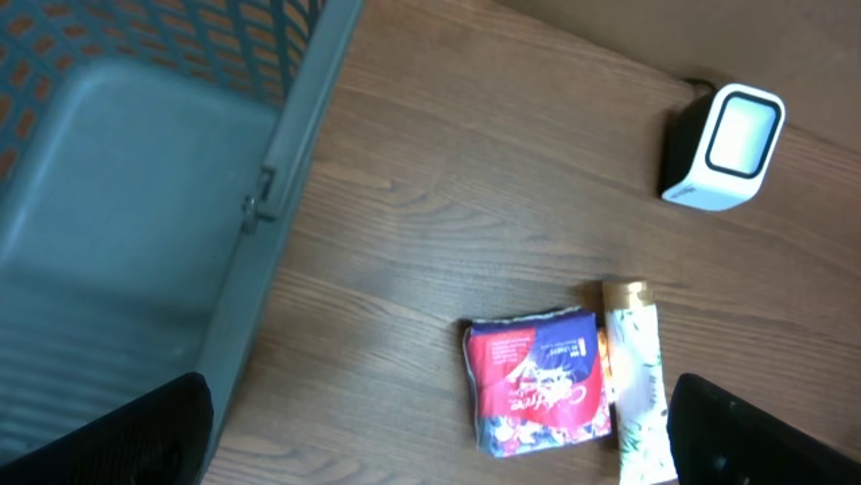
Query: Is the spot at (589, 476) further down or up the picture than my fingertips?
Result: down
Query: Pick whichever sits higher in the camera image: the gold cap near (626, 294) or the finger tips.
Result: the gold cap near (626, 294)
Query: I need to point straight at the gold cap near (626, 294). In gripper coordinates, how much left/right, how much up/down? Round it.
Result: 20 cm to the right, 17 cm down
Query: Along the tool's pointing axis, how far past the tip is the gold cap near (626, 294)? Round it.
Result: 30 cm
